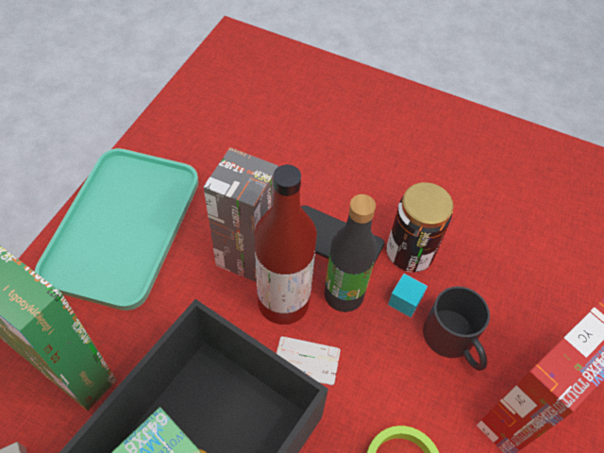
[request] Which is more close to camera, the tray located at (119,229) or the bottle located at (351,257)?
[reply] the bottle
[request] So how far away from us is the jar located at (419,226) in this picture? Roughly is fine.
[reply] 842 mm
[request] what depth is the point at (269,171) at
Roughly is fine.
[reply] 784 mm
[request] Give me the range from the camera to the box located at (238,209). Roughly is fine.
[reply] 775 mm
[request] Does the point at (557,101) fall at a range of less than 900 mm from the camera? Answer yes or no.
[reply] no
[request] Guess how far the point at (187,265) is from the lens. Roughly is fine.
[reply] 933 mm
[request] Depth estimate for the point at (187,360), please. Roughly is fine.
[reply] 842 mm
